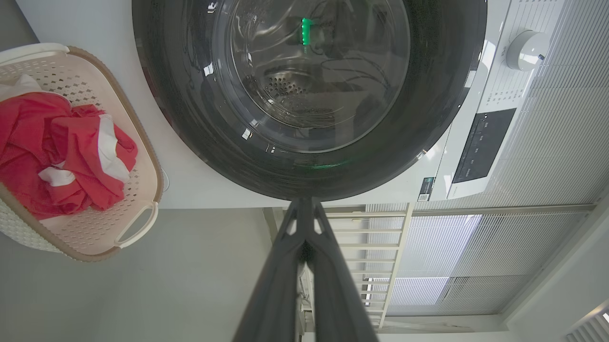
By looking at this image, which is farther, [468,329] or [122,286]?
[468,329]

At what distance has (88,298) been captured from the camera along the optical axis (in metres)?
0.454

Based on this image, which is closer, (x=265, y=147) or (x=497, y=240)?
(x=265, y=147)

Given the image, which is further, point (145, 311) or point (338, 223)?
point (338, 223)

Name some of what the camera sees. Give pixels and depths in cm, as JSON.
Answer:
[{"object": "door", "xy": [428, 95], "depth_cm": 35.3}, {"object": "basket", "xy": [142, 151], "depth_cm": 45.7}, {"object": "clothes", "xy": [62, 151], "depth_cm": 32.6}, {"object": "dial", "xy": [523, 49], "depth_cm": 32.8}]

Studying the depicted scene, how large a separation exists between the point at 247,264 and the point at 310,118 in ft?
3.784

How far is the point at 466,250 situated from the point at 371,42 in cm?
249.6

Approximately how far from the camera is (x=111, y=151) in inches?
12.96

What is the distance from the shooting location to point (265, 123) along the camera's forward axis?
0.453 metres

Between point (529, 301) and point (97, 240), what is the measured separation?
3792mm

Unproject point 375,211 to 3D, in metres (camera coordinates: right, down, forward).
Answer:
(0.549, 0.225, 1.859)

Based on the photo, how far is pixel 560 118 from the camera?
4.585ft

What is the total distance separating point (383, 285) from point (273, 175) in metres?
2.360

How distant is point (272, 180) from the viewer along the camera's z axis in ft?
1.493

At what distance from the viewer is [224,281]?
1075 mm

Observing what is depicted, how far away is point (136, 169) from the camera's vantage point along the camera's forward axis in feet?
1.549

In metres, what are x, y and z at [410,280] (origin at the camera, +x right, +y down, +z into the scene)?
(1.139, 1.055, 2.523)

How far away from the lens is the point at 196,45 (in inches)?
13.22
